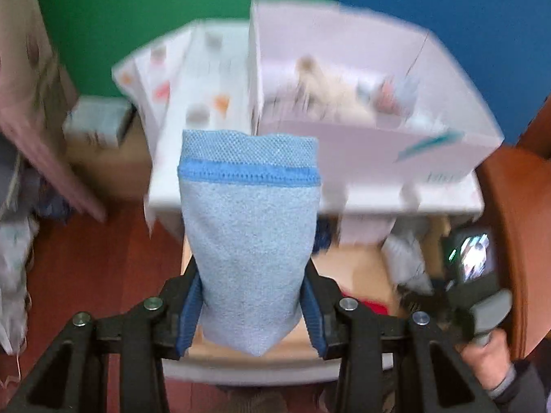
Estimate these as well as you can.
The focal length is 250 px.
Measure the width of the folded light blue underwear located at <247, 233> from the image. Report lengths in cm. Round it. 5
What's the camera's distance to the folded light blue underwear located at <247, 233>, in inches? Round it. 3
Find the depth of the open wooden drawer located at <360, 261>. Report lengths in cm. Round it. 38
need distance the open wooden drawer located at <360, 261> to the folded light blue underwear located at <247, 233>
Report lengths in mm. 368
